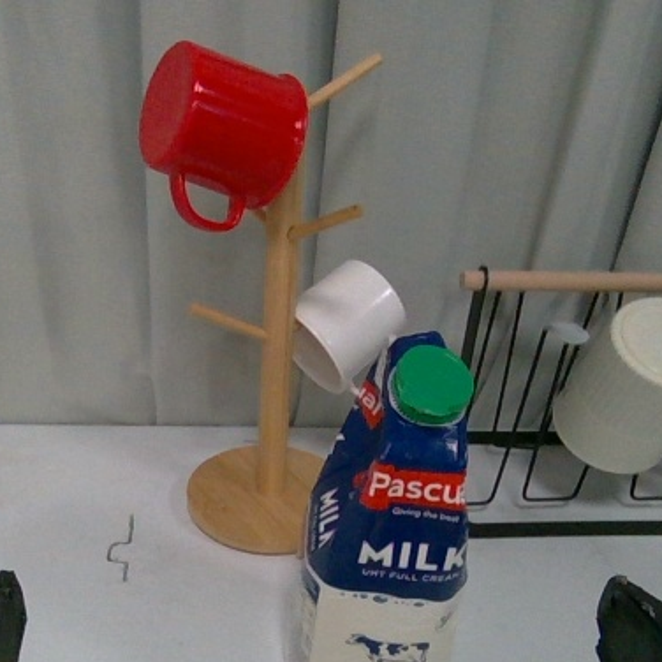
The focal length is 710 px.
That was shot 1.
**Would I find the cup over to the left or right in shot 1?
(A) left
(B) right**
(A) left

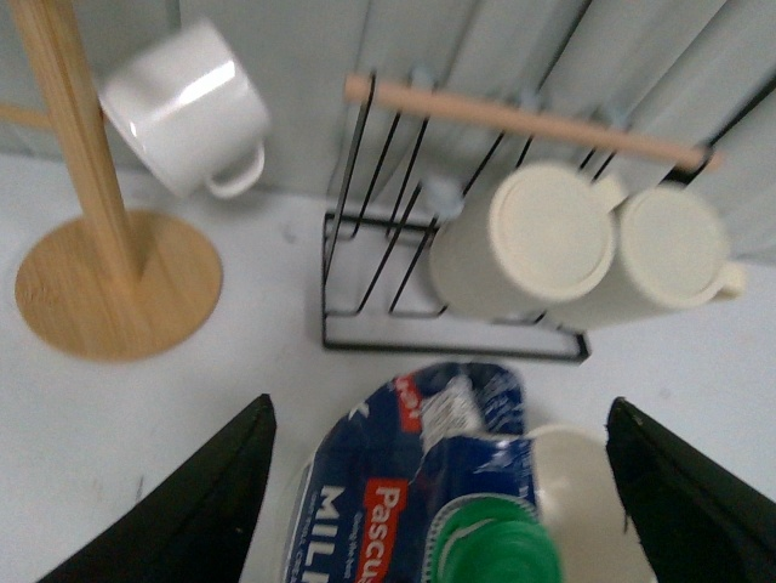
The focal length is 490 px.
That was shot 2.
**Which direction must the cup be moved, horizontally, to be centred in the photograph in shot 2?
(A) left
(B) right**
(B) right

